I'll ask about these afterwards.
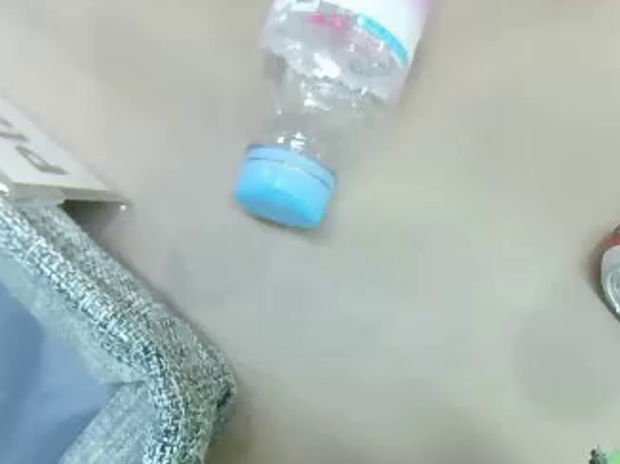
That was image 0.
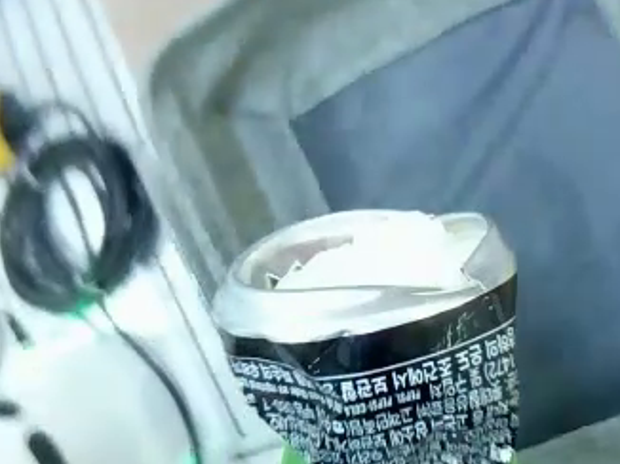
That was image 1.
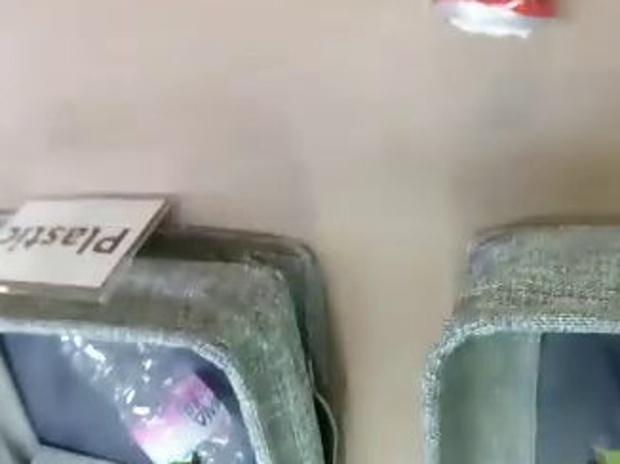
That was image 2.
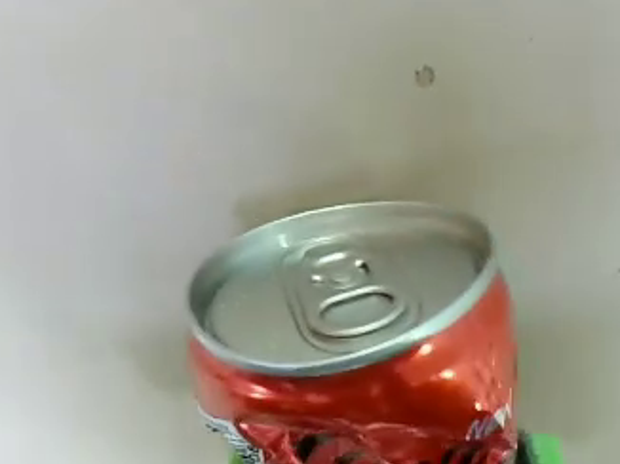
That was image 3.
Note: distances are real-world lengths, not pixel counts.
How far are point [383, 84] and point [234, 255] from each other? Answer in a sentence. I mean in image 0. That's roughly 8.4 cm.
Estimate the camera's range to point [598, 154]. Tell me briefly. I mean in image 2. Maybe 29.2 cm.
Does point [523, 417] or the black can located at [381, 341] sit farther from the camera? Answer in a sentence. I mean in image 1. The farther one is point [523, 417].
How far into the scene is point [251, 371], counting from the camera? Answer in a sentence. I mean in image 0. Its depth is about 25.3 cm.
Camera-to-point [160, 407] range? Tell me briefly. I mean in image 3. Roughly 15.2 cm from the viewpoint.
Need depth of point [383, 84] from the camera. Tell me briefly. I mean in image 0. 24.1 cm, roughly.
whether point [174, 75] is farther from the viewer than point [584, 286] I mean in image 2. Yes
